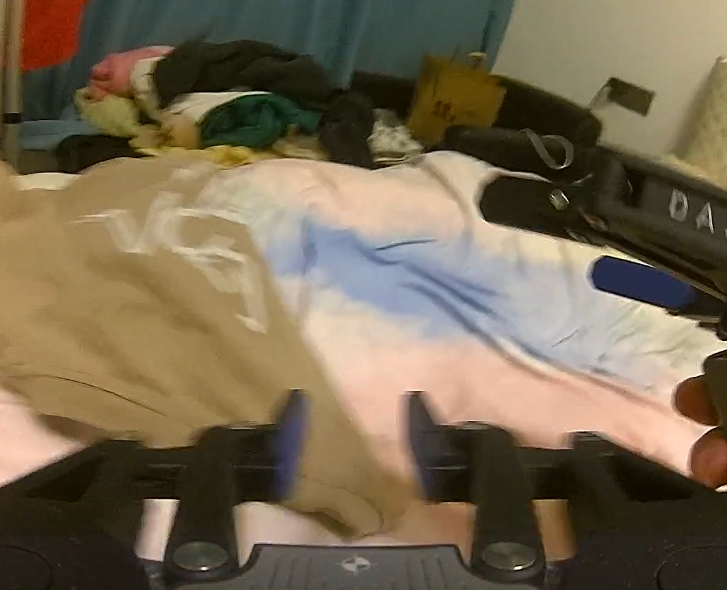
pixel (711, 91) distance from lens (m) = 1.216
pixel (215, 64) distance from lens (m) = 1.097
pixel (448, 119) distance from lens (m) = 1.707
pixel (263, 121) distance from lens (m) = 1.176
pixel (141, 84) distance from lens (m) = 1.111
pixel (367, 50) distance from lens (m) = 1.706
